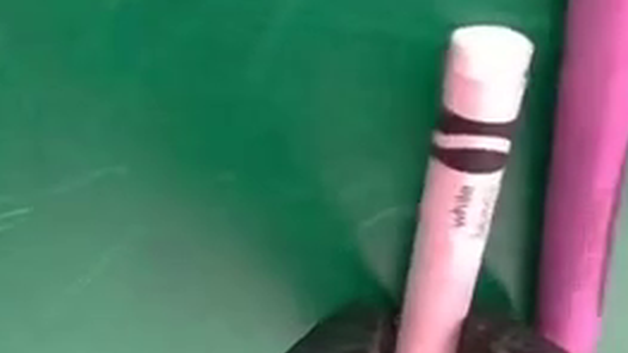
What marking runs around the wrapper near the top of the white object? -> Two dark bands
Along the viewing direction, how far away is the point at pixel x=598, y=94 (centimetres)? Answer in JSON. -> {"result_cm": 9}
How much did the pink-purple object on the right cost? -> The photo doesn't show what it cost, so I can't tell.
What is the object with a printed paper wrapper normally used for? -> Drawing or coloring
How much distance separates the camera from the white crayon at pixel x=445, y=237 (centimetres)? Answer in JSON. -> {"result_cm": 10}
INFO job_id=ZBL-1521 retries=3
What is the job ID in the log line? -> ZBL-1521
